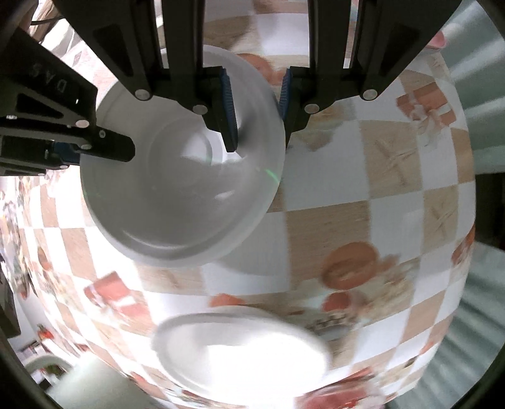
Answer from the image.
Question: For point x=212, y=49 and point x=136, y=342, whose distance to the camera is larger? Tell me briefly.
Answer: Point x=136, y=342 is farther.

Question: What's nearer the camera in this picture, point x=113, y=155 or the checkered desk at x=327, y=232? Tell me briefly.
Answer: Point x=113, y=155, I think.

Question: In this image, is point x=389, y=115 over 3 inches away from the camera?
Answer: Yes.

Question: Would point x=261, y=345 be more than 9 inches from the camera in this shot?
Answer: No.

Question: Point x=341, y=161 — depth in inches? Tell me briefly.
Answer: Estimated at 5.4 inches.

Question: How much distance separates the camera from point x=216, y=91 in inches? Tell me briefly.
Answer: Point x=216, y=91 sits about 2.7 inches away.

